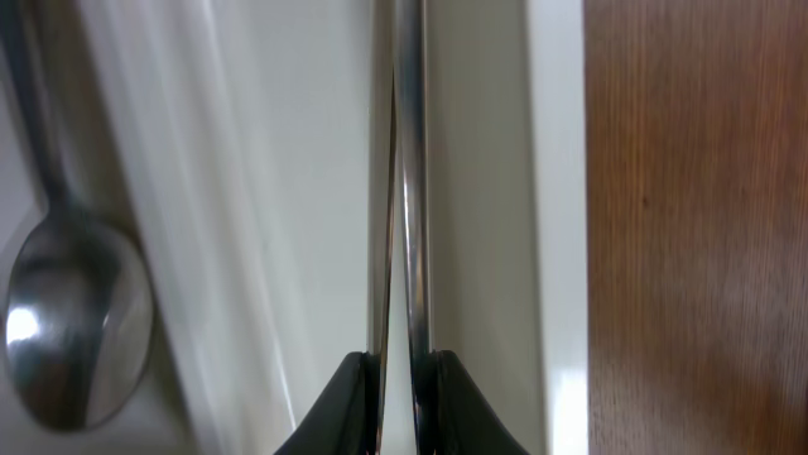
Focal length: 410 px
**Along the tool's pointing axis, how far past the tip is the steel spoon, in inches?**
I'd say 1.3 in.

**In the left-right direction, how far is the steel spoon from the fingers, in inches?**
Roughly 4.1 in left.

